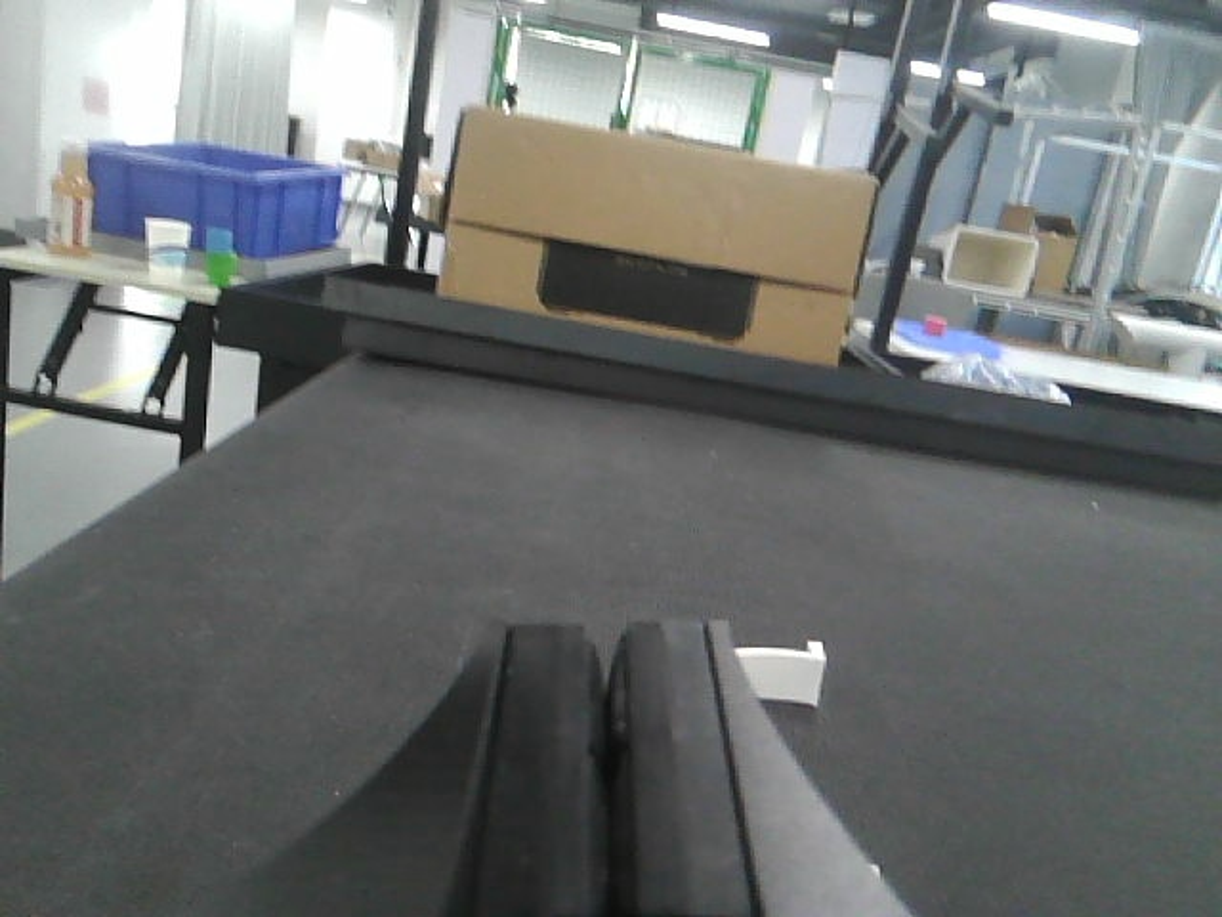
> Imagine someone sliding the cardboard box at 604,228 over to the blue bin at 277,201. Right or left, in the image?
Left
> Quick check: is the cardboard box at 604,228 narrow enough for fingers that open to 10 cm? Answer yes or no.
No
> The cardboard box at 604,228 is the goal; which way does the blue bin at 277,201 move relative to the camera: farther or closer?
Closer
